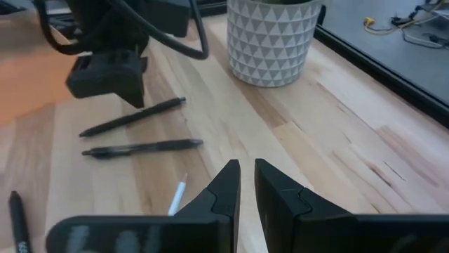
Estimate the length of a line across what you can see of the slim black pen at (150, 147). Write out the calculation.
Actual size: about 14.2 cm
Edges: (83, 154), (202, 143)
Apparent size = sqrt((202 - 83)^2 + (154 - 143)^2) = 120 px
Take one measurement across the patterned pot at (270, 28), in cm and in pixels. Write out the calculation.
Actual size: about 12.3 cm
Edges: (227, 43), (310, 43)
Apparent size = 310 - 227 = 83 px
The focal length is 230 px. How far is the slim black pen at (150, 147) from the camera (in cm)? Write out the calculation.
Distance from the camera = focal length * actual size / apparent size = 230 * 14.2 / 120 = 27.2 cm
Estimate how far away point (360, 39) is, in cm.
234.2
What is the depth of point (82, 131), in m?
0.300
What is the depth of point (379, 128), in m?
0.309
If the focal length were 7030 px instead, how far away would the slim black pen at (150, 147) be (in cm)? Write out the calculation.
Distance from the camera = focal length * actual size / apparent size = 7030 * 14.2 / 120 = 831.9 cm
